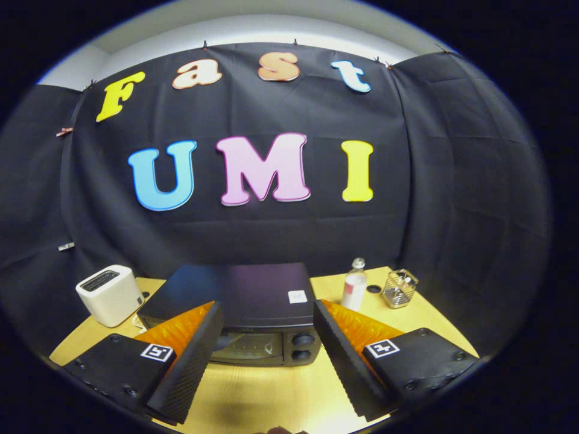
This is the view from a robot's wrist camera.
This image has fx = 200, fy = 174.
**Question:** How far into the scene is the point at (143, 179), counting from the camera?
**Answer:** 65.2 centimetres

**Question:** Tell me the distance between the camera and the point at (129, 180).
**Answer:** 64.3 centimetres

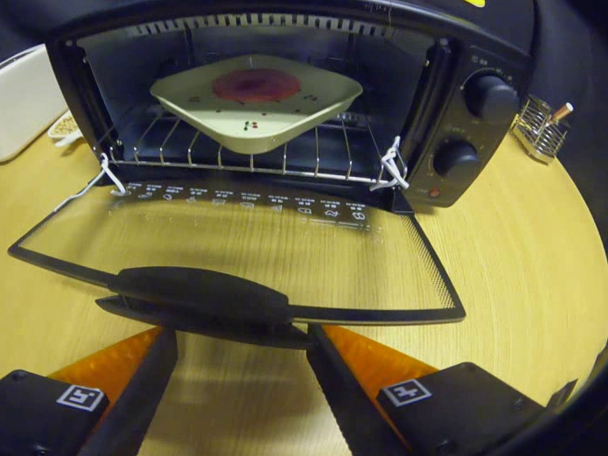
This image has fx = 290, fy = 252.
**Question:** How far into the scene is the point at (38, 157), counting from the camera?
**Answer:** 26.9 centimetres

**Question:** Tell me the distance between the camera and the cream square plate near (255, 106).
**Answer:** 17.3 centimetres

